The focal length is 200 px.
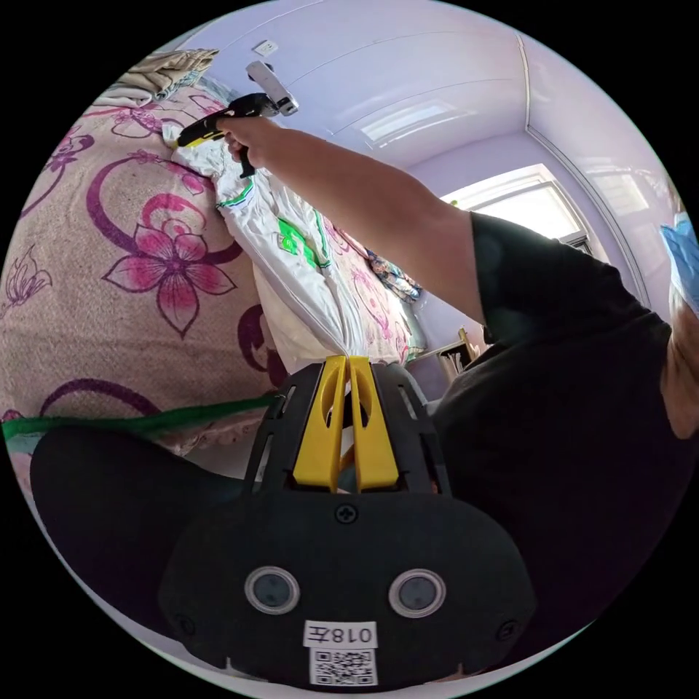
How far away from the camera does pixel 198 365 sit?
22.6cm

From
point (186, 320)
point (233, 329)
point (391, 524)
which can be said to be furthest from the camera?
point (233, 329)

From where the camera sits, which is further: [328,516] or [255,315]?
[255,315]

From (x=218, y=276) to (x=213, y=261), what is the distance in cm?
3.2

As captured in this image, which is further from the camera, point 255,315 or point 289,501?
point 255,315

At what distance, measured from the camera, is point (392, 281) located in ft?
5.044

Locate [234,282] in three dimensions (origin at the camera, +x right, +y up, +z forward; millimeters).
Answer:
(-197, 123, 295)

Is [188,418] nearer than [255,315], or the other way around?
[188,418]

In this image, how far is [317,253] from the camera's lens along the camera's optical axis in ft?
2.053

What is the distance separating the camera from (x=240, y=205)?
13.60 inches

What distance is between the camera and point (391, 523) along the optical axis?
0.045 meters

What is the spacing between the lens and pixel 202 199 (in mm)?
275

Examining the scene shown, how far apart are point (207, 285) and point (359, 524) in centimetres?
32.8

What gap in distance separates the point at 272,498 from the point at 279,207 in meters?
0.695

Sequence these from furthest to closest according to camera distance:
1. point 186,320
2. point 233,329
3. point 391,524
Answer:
1. point 233,329
2. point 186,320
3. point 391,524

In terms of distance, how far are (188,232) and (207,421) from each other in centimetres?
30.2

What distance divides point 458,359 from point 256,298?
156.1 centimetres

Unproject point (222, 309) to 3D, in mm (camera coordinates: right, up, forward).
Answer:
(-195, 71, 265)

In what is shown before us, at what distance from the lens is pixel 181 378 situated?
0.667ft

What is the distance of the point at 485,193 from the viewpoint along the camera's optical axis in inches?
65.81

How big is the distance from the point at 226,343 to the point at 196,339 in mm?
49

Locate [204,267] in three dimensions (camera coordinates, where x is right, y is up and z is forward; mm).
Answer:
(-225, 134, 244)

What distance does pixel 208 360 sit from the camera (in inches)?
9.45
